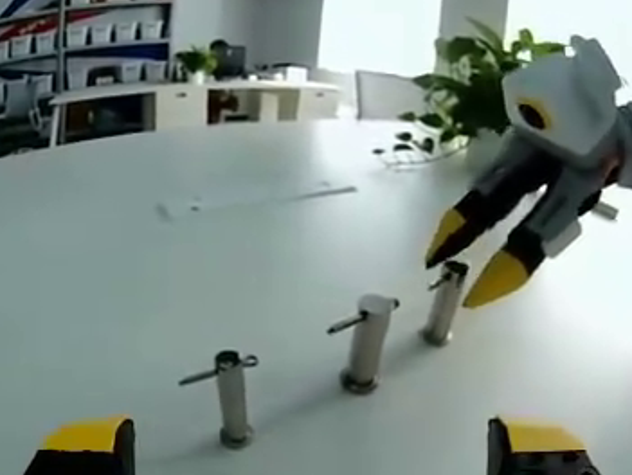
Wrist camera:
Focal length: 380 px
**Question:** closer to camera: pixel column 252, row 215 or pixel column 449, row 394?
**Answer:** Going with pixel column 449, row 394.

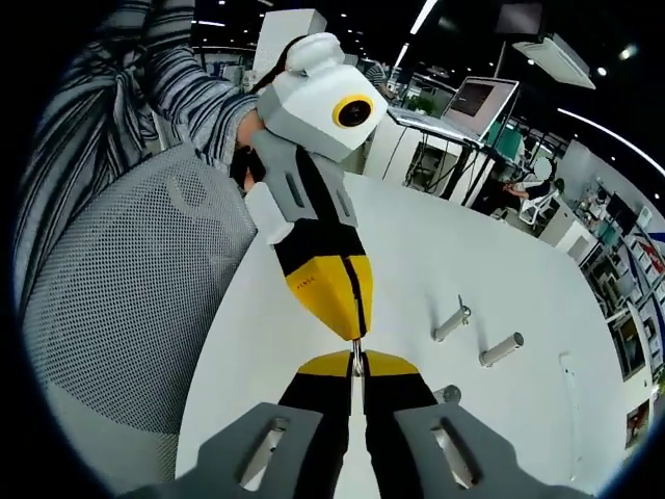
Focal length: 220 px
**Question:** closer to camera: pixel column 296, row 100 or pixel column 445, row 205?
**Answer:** Going with pixel column 296, row 100.

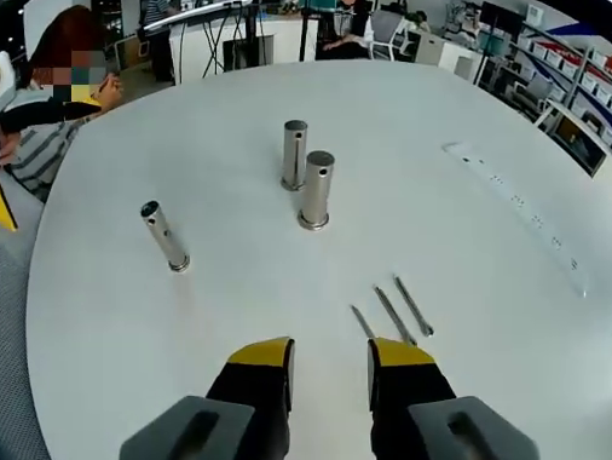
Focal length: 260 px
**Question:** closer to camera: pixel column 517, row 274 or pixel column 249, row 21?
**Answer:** Going with pixel column 517, row 274.

